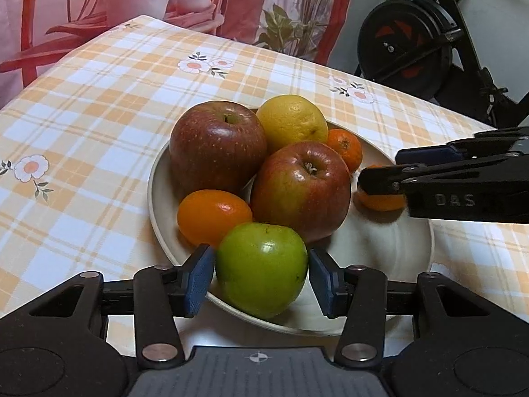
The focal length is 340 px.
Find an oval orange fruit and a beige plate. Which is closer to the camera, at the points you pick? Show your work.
Oval orange fruit: at (214, 217), depth ≈ 18.2 cm
Beige plate: at (402, 251), depth ≈ 22.1 cm
Compare the depths: 18.2 < 22.1
Closer to the camera: oval orange fruit
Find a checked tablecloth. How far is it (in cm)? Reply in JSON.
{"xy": [86, 119], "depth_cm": 27.2}
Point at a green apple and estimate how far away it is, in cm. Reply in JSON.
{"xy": [261, 269], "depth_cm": 13.8}
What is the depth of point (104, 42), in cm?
39.9
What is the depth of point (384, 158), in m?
0.275
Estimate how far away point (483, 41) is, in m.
1.214
